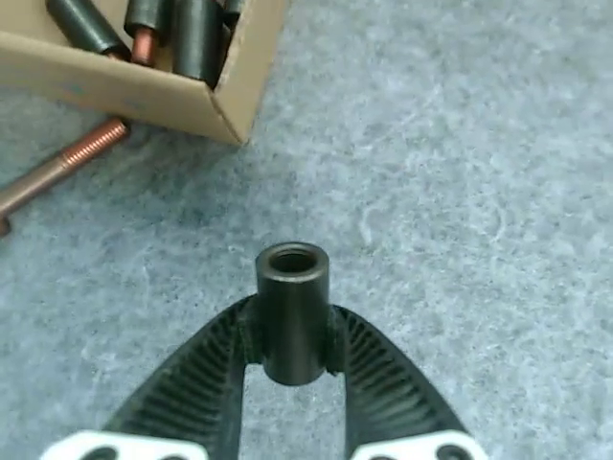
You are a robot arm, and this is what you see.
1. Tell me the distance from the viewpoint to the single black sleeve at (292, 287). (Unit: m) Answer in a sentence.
That's 0.105 meters.
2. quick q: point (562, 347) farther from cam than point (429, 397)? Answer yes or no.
Yes.
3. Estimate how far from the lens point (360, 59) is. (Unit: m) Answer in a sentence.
The depth is 0.179 meters.
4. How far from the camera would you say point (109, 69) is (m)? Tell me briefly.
Maybe 0.130 meters.
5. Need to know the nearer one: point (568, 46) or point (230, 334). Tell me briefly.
point (230, 334)
